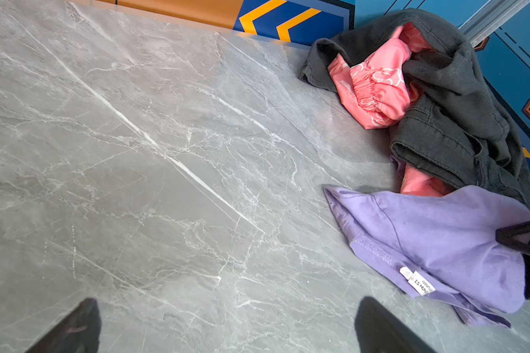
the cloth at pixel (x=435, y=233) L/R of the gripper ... right
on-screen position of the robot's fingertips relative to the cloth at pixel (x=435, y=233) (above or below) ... below
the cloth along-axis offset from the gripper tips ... 0.19 m
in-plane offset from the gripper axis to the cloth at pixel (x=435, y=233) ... 0.26 m to the right / 0.13 m down
